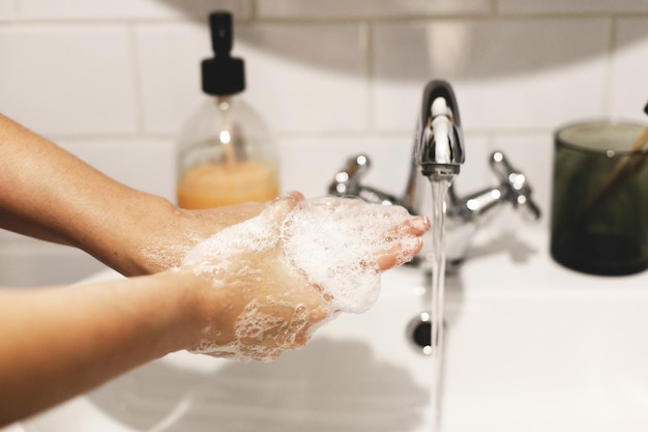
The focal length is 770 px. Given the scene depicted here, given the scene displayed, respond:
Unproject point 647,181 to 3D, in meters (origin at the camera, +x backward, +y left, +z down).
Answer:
(-0.63, -0.26, -0.03)

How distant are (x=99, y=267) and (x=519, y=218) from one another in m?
0.40

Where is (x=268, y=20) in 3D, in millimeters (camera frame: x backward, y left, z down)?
(-670, 48, -169)

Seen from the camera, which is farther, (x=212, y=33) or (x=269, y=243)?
(x=212, y=33)

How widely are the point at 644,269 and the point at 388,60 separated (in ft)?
0.93

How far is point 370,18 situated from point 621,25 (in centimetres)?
21

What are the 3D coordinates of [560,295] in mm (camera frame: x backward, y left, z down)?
(-632, -193, 65)

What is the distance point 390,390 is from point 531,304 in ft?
0.44

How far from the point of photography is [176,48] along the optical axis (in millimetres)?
681

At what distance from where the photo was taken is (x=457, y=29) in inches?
26.2

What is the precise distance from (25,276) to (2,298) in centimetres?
44

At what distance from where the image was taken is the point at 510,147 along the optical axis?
2.30 feet

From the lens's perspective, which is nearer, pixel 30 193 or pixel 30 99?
pixel 30 193

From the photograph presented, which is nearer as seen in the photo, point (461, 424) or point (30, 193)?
point (30, 193)

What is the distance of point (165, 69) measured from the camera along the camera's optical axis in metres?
0.69

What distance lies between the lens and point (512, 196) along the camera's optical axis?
632 mm

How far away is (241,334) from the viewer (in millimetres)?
448

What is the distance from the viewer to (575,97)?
2.25 ft

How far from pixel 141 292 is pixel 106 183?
176 mm

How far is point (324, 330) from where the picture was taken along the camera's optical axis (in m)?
0.64

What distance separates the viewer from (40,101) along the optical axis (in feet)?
2.30
